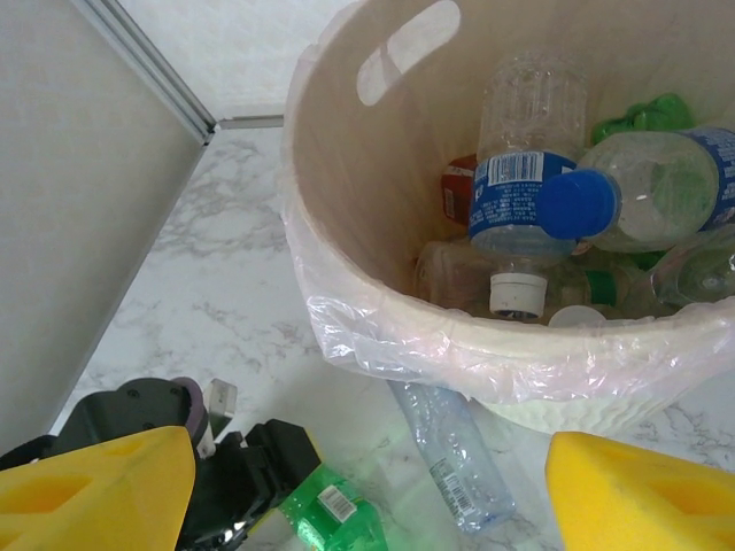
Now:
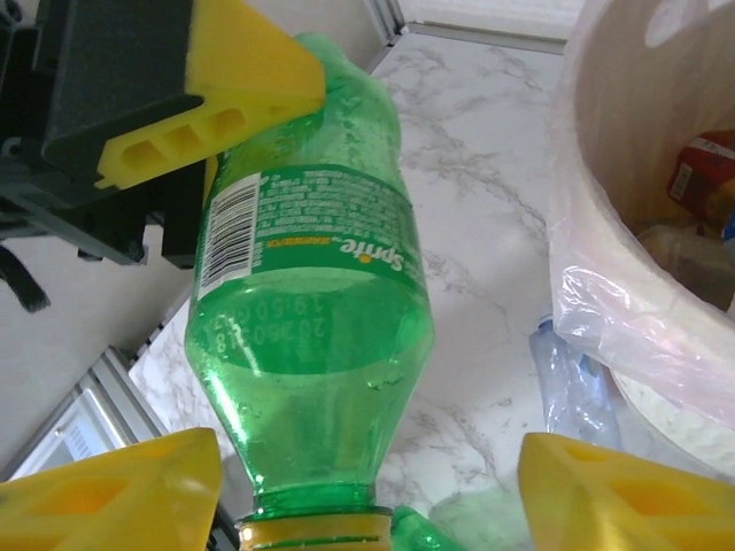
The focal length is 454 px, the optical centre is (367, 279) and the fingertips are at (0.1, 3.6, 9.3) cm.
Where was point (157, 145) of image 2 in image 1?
out of view
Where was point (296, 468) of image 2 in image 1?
out of view
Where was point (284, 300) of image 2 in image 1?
out of view
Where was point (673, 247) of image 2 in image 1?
[442, 257]
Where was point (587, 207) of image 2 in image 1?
[314, 243]
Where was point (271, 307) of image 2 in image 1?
out of view
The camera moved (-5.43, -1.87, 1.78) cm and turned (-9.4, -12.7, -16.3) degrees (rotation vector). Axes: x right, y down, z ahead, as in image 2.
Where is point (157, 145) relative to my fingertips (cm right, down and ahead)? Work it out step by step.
Match in image 1: out of view, so can't triangulate
Depth ≈ 11.3 cm
Right of the camera = (x - centre x) × depth / focal length = (157 - 367) × 11.3 / 454 = -5.2 cm
Down from the camera = (y - centre y) × depth / focal length = (145 - 279) × 11.3 / 454 = -3.3 cm
From the fingertips = (right, down, depth) - fingertips = (-5.2, -3.3, 11.3) - (0.1, 3.6, 9.3) = (-5.3, -6.9, 2.0) cm
Is that point where the fingertips would close? no
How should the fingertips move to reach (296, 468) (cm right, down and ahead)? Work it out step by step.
Match in image 1: out of view, so can't triangulate
Depth ≈ 8.5 cm
Right of the camera = (x - centre x) × depth / focal length = (296 - 367) × 8.5 / 454 = -1.3 cm
Down from the camera = (y - centre y) × depth / focal length = (468 - 279) × 8.5 / 454 = 3.5 cm
From the fingertips = (right, down, depth) - fingertips = (-1.3, 3.5, 8.5) - (0.1, 3.6, 9.3) = (-1.4, -0.1, -0.8) cm
Is that point where the fingertips would close? yes
